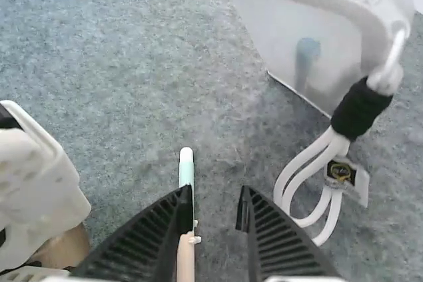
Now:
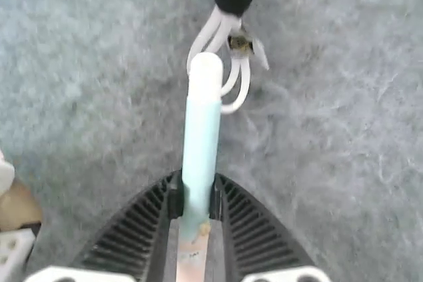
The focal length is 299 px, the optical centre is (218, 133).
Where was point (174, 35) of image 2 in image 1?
[244, 131]
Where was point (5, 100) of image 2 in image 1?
[91, 150]
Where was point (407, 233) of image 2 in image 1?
out of view
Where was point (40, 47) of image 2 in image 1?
[133, 116]
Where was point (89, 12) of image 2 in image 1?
[179, 99]
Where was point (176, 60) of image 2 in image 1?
[244, 151]
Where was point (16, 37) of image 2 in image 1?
[116, 103]
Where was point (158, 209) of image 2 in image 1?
on the gripper
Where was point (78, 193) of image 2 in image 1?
hidden
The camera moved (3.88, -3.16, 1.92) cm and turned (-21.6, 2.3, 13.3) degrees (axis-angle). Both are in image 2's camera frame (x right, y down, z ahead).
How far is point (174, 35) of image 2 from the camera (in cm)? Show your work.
In image 1: (244, 131)
Lens distortion: small
Corrected for the turn = (244, 131) rotated by (21.6, -2.3, -13.3) degrees = (218, 8)
Shift in x = 218 − 174 = 44 px
Pixels from centre = 218 − 218 = 0 px
Depth = (focal length × move right − pixels from centre × move ahead) / shift = (299 × 3.88 − 0 × 1.92) / 44 = (1160.12 − 0) / 44 = 1160.12 / 44 = 26.4 cm
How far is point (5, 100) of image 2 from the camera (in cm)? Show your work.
In image 1: (91, 150)
Lens distortion: small
Corrected for the turn = (91, 150) rotated by (21.6, -2.3, -13.3) degrees = (66, 67)
Shift in x = 66 − 5 = 61 px
Pixels from centre = 66 − 218 = -152 px
Depth = (focal length × move right − pixels from centre × move ahead) / shift = (299 × 3.88 − (-152) × 1.92) / 61 = (1160.12 − (-291.84)) / 61 = 1451.96 / 61 = 23.8 cm
